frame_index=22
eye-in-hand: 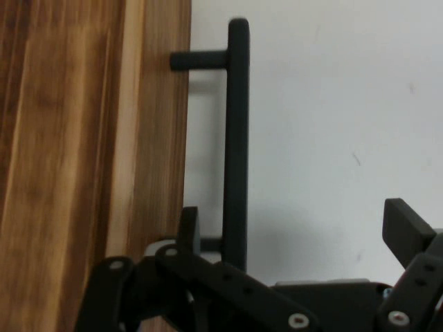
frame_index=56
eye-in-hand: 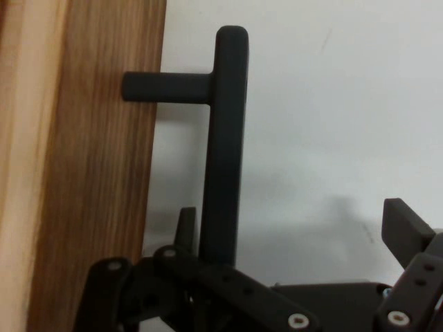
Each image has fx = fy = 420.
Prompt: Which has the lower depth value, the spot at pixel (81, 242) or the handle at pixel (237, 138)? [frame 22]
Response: The spot at pixel (81, 242).

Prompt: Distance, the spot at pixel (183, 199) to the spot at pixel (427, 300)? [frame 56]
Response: 0.158 m.

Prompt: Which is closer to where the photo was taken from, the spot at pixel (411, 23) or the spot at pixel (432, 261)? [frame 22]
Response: The spot at pixel (432, 261).

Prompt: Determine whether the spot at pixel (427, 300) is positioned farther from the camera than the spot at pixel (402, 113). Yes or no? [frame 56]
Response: No.

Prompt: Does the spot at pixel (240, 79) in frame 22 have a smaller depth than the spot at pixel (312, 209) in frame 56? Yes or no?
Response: No.

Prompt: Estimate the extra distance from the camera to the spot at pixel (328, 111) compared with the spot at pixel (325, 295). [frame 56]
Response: 0.124 m.

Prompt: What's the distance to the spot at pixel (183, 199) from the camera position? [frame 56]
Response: 0.239 m.

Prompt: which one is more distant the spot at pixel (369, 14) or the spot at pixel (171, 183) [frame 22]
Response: The spot at pixel (369, 14).

